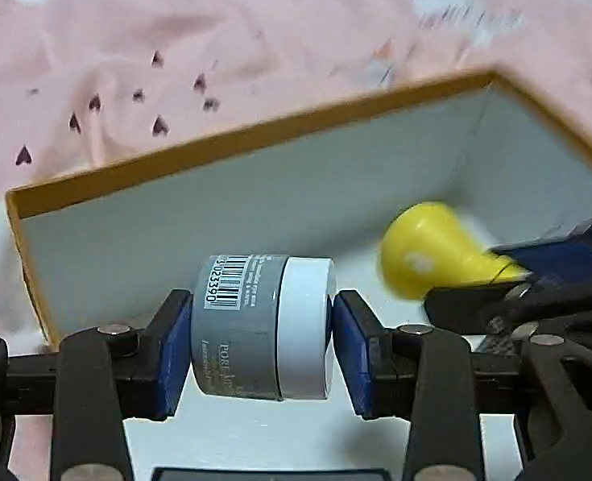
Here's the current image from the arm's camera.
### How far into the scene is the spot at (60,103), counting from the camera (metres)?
About 0.359 m.

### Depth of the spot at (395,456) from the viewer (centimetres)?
About 29.5 cm.

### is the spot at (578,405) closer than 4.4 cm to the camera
No.

